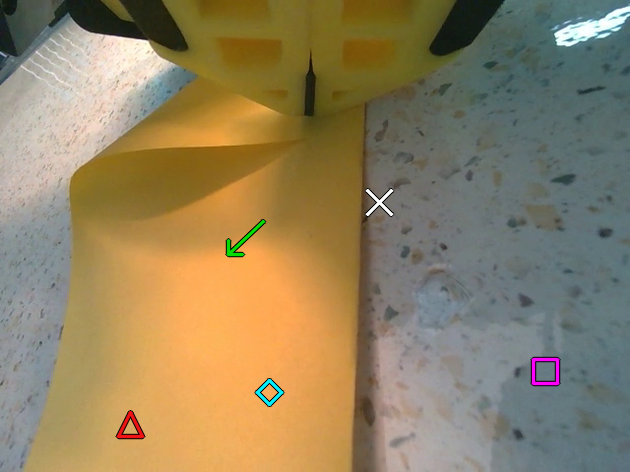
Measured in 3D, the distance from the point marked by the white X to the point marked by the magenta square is thirty-seven millimetres.
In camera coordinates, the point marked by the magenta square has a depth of forty-six millimetres.
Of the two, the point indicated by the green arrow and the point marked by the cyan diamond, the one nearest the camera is the point marked by the cyan diamond.
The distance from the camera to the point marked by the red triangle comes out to eighty-seven millimetres.
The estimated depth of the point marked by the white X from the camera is seventy-one millimetres.
